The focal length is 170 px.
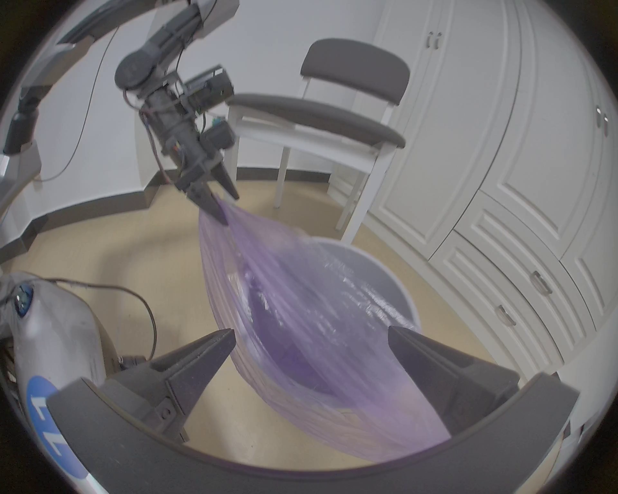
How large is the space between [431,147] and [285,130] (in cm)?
62.6

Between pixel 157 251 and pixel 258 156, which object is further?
pixel 258 156

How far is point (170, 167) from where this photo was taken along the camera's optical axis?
2.295 ft

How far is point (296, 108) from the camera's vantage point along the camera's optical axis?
0.24m

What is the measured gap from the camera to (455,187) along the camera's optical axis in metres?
0.49

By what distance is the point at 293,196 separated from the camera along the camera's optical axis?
0.98m

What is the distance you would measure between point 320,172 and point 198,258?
1103mm

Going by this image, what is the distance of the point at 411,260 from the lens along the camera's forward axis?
2.369 feet

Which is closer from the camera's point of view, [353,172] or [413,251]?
[413,251]

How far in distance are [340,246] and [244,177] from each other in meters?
0.98

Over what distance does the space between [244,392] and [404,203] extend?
871 mm

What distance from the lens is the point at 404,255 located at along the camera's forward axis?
751 millimetres

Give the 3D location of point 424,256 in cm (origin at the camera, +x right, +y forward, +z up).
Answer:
(51.8, 65.8, -4.3)

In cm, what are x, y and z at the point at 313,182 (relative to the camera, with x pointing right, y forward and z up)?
(2.9, 128.7, 52.2)

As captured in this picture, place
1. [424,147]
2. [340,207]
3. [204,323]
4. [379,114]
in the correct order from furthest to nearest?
[340,207] → [379,114] → [424,147] → [204,323]

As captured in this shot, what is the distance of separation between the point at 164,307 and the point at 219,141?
390 mm

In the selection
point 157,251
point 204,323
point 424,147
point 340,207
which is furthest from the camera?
point 340,207

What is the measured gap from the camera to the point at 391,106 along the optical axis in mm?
453

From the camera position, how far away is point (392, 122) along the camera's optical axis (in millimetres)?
634

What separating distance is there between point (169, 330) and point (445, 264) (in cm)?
93.6

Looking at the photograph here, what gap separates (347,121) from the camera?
0.778ft

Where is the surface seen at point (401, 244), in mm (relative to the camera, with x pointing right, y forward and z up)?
(453, 760, 13)

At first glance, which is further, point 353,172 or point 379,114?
point 353,172
